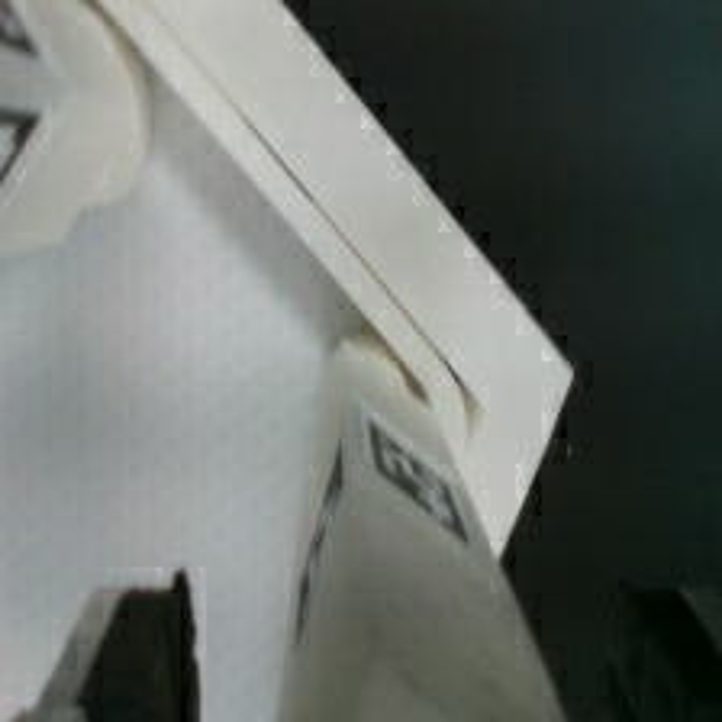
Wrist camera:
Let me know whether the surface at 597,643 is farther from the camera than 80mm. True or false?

true

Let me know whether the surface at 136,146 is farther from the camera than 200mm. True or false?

false

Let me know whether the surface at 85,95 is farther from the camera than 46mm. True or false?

true

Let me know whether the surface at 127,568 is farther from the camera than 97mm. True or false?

true

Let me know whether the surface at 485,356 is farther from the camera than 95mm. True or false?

true

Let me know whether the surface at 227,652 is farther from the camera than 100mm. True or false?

true

